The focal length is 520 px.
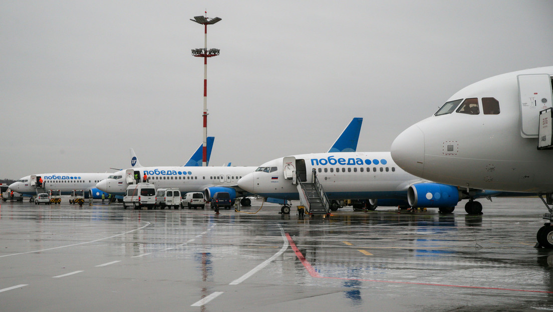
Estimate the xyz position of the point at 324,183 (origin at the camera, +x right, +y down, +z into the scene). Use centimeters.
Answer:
(311, 181, 3378)

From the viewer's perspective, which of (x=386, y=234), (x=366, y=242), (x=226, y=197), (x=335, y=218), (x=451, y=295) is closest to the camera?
(x=451, y=295)

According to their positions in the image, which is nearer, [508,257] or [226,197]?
[508,257]

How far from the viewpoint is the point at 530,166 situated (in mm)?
13422

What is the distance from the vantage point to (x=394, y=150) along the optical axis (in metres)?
14.7

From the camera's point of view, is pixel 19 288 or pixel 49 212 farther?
pixel 49 212

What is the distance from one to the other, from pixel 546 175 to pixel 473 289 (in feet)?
21.8

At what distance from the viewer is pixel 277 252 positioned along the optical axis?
13617 mm

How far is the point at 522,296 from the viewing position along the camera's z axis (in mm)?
7879

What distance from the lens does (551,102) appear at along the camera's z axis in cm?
1311

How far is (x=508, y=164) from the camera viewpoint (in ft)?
44.4

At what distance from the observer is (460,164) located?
546 inches

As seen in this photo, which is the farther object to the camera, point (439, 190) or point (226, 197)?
point (226, 197)

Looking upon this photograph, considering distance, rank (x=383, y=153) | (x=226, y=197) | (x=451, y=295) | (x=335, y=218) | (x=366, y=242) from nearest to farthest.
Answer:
(x=451, y=295) < (x=366, y=242) < (x=335, y=218) < (x=383, y=153) < (x=226, y=197)

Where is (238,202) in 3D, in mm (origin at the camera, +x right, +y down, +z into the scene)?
(-3621, 4426, 49031)

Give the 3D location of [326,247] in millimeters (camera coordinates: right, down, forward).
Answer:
(1428, 2593, 14719)

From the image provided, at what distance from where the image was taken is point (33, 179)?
239 ft

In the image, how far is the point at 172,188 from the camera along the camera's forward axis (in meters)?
53.7

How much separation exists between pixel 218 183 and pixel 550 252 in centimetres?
4346

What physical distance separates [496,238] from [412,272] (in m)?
8.56

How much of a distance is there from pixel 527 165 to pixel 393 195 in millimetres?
21825

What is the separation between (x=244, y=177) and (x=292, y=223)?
1089cm

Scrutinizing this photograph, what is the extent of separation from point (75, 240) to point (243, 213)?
20701 millimetres
